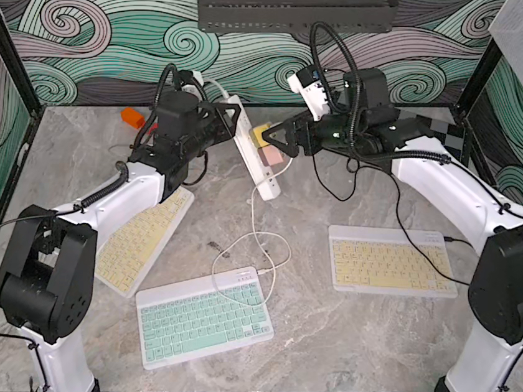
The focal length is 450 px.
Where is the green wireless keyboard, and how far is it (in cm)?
(216, 313), 87.8 cm
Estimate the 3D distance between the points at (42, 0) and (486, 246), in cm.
100.0
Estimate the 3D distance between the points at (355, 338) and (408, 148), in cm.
42.7
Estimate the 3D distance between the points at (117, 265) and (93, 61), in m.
0.526
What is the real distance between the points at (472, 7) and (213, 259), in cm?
82.6
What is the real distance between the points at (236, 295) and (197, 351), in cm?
12.9
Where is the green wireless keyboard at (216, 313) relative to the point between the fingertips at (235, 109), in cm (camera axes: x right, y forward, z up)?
-3.5, -2.5, -39.8
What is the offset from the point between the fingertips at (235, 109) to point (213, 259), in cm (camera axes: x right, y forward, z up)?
-4.4, 3.9, -30.9
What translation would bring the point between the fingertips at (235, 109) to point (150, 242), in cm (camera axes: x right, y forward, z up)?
-17.2, 2.4, -27.1
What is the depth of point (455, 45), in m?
1.142
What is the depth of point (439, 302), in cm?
89.3
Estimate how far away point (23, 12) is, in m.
1.064
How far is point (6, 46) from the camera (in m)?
1.096
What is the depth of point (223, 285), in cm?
91.1
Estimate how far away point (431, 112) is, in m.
1.234
